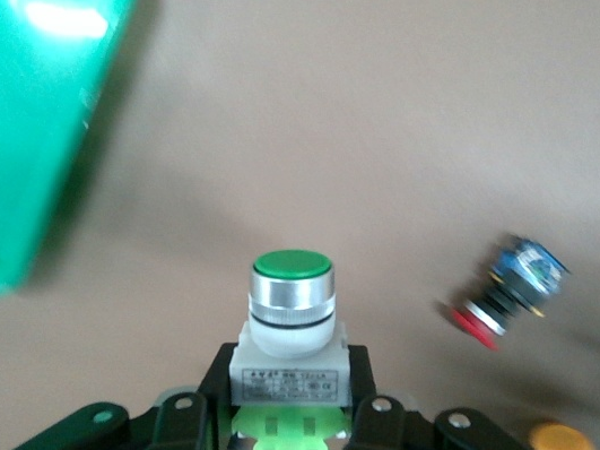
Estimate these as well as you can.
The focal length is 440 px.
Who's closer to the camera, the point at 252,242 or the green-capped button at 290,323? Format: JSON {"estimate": "green-capped button at 290,323"}
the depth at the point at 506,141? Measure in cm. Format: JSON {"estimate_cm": 30.1}
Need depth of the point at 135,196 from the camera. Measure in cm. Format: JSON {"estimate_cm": 32.1}
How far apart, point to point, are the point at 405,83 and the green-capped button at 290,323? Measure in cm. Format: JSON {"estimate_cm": 22.4}
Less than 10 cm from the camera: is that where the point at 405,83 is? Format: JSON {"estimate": false}
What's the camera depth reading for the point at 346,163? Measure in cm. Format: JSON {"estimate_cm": 31.0}
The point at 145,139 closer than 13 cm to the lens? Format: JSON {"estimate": false}
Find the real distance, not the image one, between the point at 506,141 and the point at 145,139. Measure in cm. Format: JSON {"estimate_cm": 25.5}
